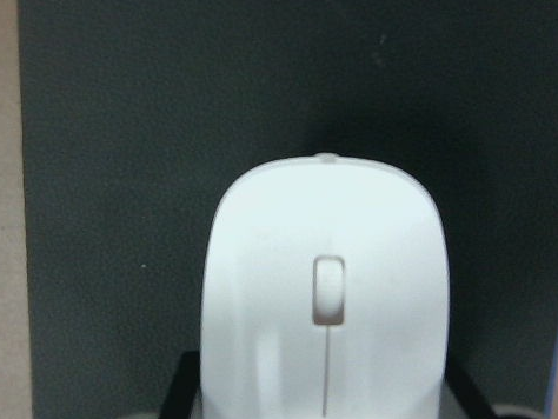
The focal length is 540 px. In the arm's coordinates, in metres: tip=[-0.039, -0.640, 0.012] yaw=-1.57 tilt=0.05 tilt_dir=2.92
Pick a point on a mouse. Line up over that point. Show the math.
Mouse: at (324, 320)
Going straight down, the gripper lands at: (314, 379)
Error right in the picture ≈ 0.000 m
Error up in the picture ≈ 0.030 m
Picture right, in the arm's axes = (cos(yaw), sin(yaw)) = (cos(-1.57), sin(-1.57)) = (0.001, -1.000)
Picture up, in the arm's axes = (-sin(yaw), cos(yaw)) = (1.000, 0.001)
Move = error right · picture right + error up · picture up = 0.000 · (0.001, -1.000) + 0.030 · (1.000, 0.001) = (0.030, 0.000) m
Target = tip + move = (-0.039, -0.640) + (0.030, 0.000) = (-0.009, -0.640) m
Length of the move = √(0.030² + 0.000²) = 0.030 m
Lined up before moving (within 0.02 m)? 0.030 ≥ 0.02, so no
